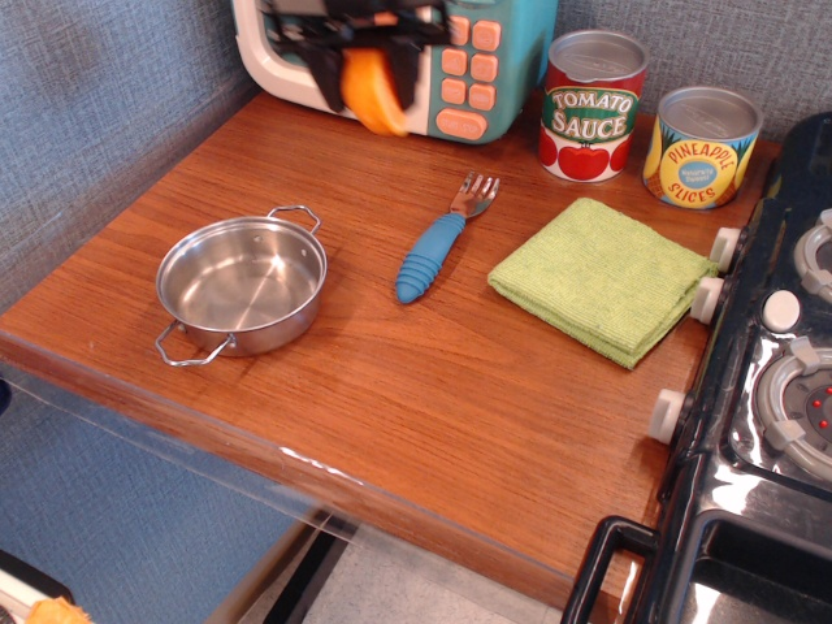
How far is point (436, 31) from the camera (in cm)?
42.6
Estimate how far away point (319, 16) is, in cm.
42.0
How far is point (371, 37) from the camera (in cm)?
43.3
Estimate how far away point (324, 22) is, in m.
0.444
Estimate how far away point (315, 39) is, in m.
0.430
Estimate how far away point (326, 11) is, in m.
0.416
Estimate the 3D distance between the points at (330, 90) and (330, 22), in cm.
3.7
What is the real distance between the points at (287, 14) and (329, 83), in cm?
4.4
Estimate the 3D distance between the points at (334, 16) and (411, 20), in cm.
4.1
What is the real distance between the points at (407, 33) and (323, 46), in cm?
4.7
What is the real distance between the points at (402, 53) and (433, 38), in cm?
1.9
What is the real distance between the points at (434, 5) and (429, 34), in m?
0.019
